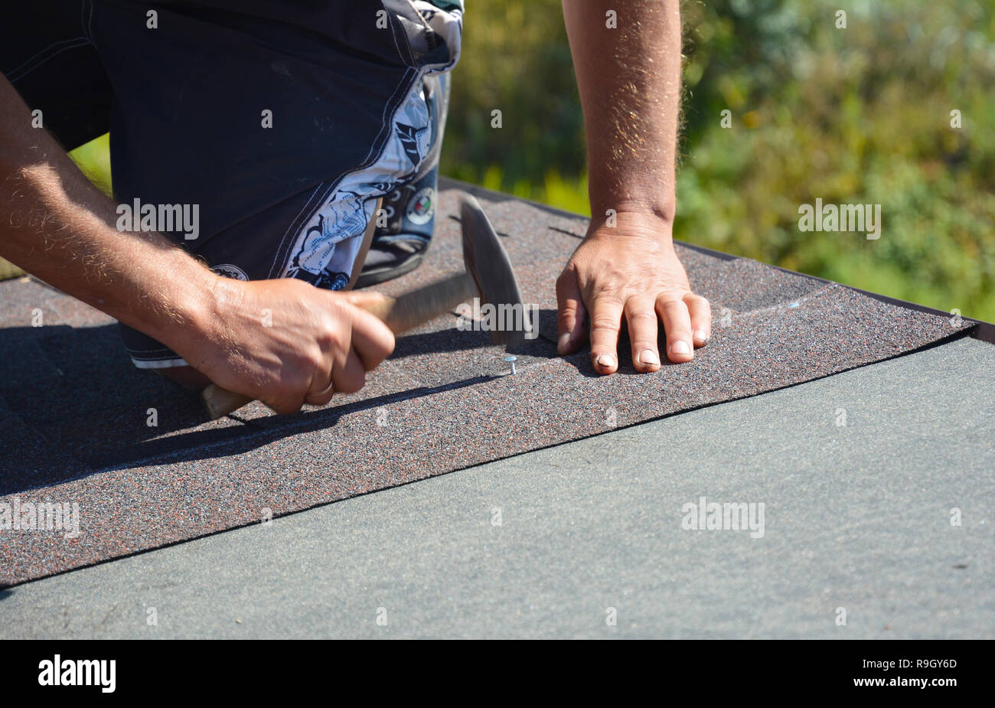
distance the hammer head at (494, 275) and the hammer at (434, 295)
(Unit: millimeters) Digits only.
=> 48
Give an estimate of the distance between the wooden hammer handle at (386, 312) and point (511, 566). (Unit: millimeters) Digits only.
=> 266
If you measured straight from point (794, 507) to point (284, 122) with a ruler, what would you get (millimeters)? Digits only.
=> 515
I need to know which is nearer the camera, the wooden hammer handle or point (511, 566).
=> point (511, 566)
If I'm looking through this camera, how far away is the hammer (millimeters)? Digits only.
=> 1060
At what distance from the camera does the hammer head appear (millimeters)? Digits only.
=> 1063
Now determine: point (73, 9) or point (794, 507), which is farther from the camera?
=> point (73, 9)
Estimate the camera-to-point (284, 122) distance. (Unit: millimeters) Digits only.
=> 1120
